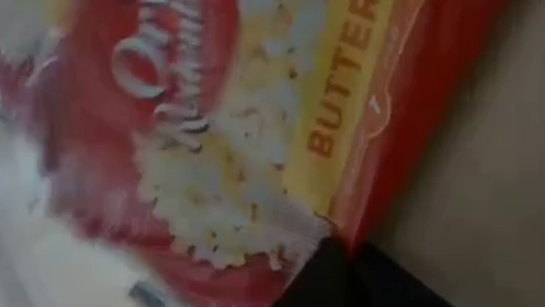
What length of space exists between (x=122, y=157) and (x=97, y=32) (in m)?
0.040

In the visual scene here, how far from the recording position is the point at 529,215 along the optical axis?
0.096 metres

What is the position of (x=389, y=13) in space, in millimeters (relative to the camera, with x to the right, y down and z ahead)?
(25, -29, 99)

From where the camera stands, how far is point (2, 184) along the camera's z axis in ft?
0.792

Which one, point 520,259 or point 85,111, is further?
point 85,111

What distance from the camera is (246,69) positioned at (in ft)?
0.408

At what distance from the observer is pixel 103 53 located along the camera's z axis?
0.156 m

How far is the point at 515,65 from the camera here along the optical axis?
95 mm

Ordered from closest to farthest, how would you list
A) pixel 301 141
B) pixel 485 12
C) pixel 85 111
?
pixel 485 12 → pixel 301 141 → pixel 85 111

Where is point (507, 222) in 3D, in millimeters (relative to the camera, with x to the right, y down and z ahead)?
(51, 15, 98)

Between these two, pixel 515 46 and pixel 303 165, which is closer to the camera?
pixel 515 46

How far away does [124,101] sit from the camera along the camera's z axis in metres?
0.153

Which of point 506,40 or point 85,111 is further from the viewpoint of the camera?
point 85,111

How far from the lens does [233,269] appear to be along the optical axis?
134 mm

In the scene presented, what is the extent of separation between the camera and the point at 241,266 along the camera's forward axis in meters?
0.132

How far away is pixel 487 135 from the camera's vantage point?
0.100 m

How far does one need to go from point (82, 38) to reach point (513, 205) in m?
0.138

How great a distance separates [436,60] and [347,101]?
0.070 feet

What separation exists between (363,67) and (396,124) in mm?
15

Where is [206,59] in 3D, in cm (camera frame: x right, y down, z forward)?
(-1.8, -2.5, 13.2)

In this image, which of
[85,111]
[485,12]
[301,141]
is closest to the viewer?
[485,12]

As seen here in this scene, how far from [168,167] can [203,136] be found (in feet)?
0.057

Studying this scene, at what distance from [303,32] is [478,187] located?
54 mm
